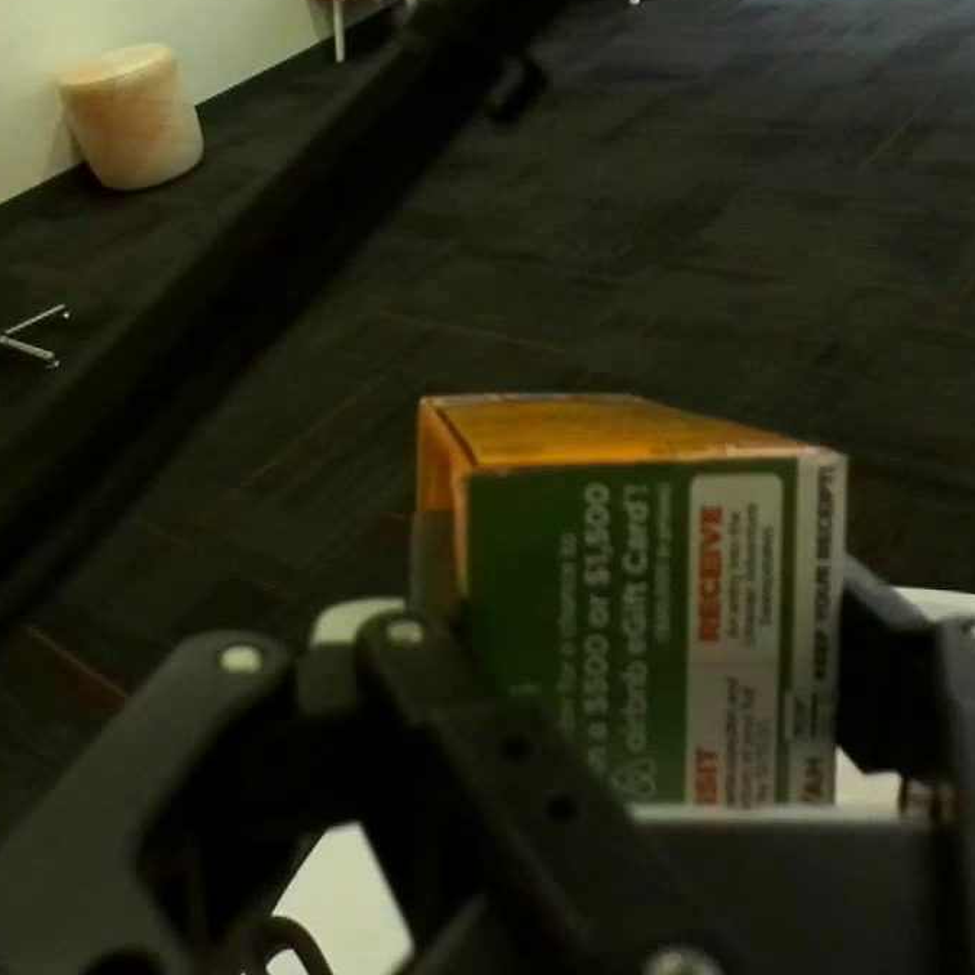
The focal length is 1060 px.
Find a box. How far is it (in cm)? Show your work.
Pixel: (651, 516)
Edge pixels: (464, 594), (837, 605)
Apparent size = √((837 − 464)² + (605 − 594)²) = 373 px
Physical size ≈ 4.8 cm
Distance = focal length × physical size ÷ apparent size = 1060 × 4.8 ÷ 373 = 13.6 cm
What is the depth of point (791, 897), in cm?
8.8
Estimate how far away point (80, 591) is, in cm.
216.1
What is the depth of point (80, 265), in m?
3.693
